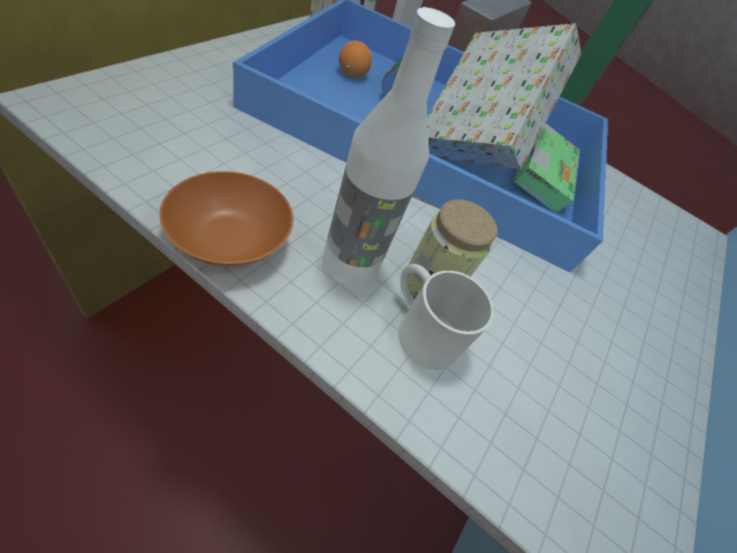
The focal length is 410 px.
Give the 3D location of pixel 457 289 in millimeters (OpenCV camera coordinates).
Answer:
(103, 15, 478)

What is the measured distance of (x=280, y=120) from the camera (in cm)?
65.7

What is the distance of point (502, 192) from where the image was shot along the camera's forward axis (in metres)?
0.592

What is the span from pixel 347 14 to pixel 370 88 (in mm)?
207

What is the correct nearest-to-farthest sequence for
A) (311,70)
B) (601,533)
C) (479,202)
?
(601,533) → (479,202) → (311,70)

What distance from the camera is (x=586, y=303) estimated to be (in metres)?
0.609

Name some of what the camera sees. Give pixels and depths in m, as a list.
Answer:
- box [502, 95]: 0.623 m
- mug [451, 308]: 0.502 m
- jar [454, 241]: 0.443 m
- bottle [386, 160]: 0.372 m

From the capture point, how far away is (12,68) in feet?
2.052

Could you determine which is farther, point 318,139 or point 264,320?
point 318,139

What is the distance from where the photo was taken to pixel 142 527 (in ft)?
2.833

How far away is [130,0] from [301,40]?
0.288 metres

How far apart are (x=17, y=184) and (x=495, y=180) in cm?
85.3

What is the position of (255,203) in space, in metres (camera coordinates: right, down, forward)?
(-0.148, -0.095, 0.539)

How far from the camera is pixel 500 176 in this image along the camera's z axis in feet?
2.444

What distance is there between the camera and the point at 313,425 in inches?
42.24

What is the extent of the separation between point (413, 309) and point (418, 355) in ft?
0.181

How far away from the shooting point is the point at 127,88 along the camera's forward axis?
63.9cm

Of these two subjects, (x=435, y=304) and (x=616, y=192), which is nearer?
(x=435, y=304)
